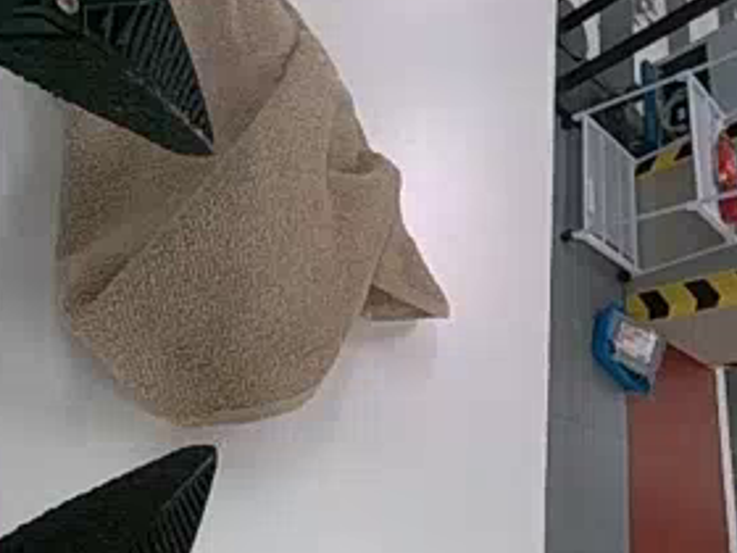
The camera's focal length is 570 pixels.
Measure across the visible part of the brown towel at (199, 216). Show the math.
True size ≈ 18.0 cm
Endpoints: (61, 300), (356, 122)
Size in the image = sqrt((356 - 61)^2 + (300 - 122)^2) = 345 px
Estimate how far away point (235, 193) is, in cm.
24.7
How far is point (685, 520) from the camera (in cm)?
226.6
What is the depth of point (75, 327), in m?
0.23
